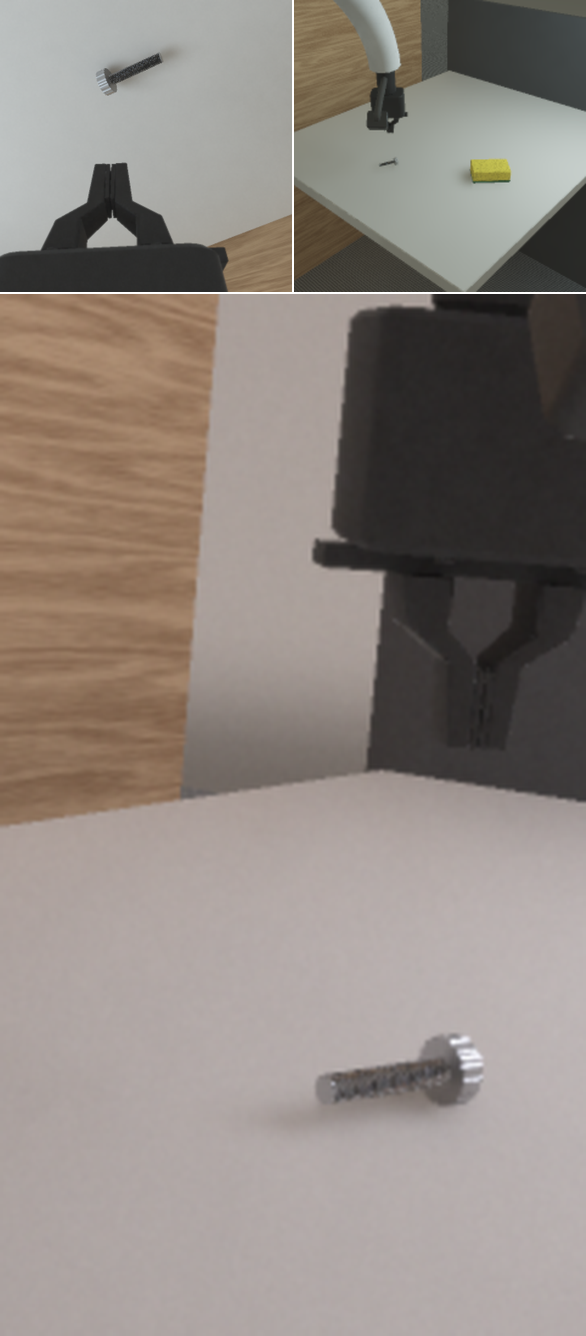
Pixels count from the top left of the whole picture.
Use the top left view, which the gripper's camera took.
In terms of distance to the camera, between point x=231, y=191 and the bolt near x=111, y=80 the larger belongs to point x=231, y=191.
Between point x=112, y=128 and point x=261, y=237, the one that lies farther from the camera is point x=261, y=237.
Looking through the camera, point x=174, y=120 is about 0.250 m away.
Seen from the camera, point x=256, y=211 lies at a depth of 0.392 m.
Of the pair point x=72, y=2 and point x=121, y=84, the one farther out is point x=121, y=84.
